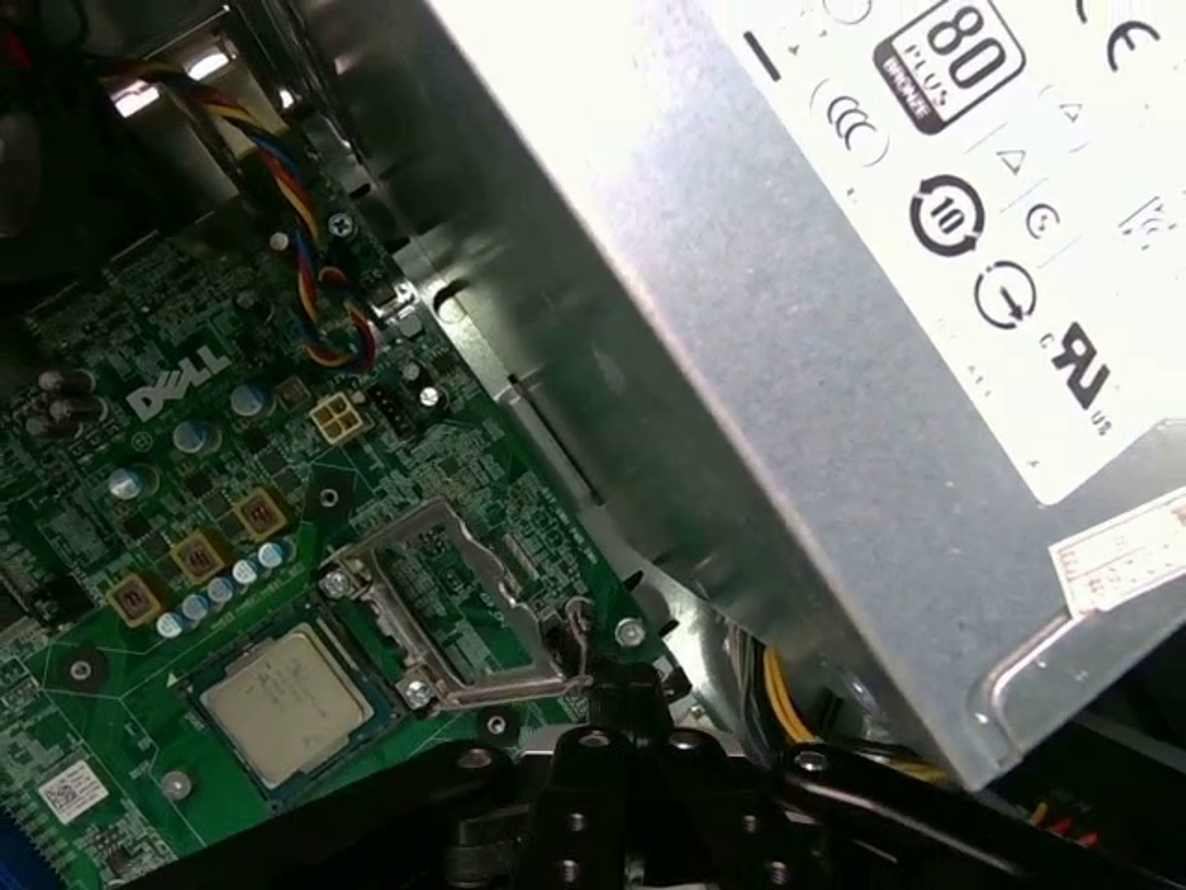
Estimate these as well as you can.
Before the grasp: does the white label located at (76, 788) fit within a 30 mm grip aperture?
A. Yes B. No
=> A
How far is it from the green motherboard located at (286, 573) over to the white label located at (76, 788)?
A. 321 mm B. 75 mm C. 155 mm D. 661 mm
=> B
